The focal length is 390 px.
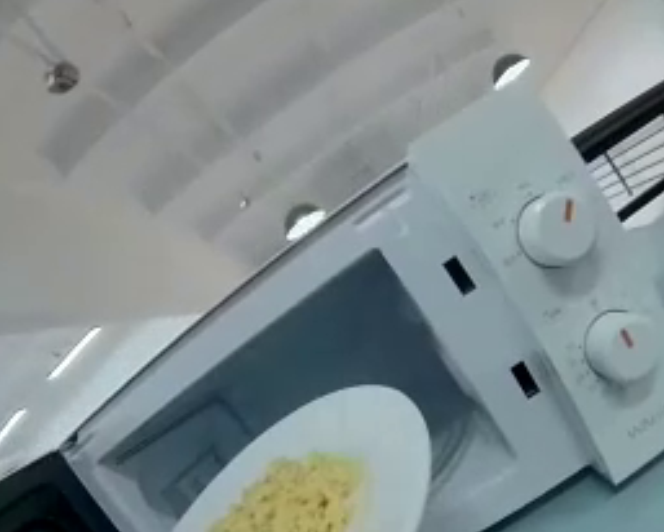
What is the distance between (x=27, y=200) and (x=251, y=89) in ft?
7.76

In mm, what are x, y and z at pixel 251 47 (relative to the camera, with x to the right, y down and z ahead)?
(-745, -2080, 3593)

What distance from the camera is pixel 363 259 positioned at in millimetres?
248

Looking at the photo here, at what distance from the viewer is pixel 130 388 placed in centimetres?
26.2

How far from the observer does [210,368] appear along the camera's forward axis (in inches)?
10.03

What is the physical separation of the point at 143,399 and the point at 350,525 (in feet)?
0.69

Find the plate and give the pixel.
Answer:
[391,455]

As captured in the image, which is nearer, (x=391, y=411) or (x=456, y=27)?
(x=391, y=411)

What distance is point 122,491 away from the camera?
0.878ft

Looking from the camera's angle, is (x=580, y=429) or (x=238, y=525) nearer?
(x=238, y=525)

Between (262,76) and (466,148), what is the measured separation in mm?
4248

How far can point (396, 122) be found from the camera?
5.69 m

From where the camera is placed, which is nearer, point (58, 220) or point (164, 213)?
point (58, 220)

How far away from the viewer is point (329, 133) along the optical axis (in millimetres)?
5148

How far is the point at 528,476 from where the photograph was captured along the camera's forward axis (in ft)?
0.73

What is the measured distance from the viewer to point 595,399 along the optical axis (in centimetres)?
19.0

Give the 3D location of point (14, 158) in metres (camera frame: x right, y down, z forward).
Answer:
(-2.604, -1.011, 2.808)

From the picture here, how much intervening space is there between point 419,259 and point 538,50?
21.791ft
